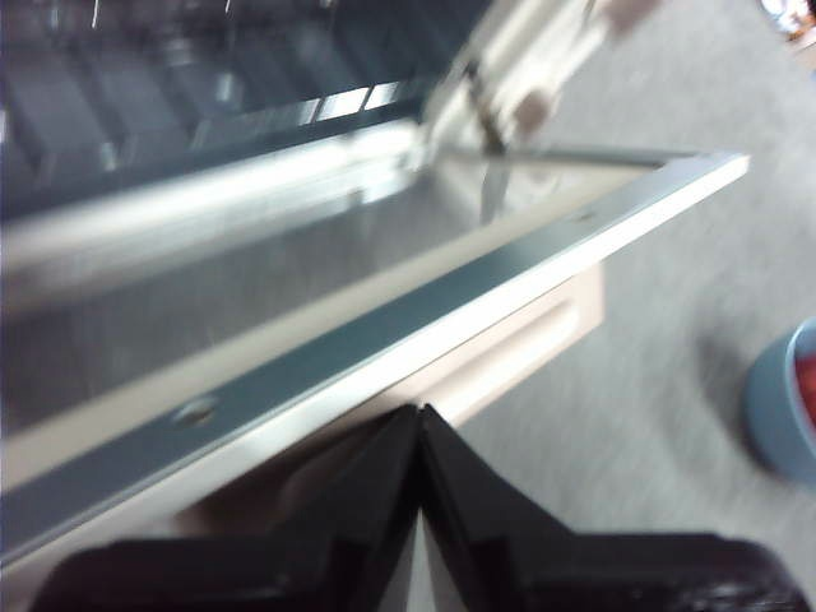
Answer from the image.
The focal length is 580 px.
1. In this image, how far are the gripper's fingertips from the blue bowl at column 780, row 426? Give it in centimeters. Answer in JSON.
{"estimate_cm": 34.3}
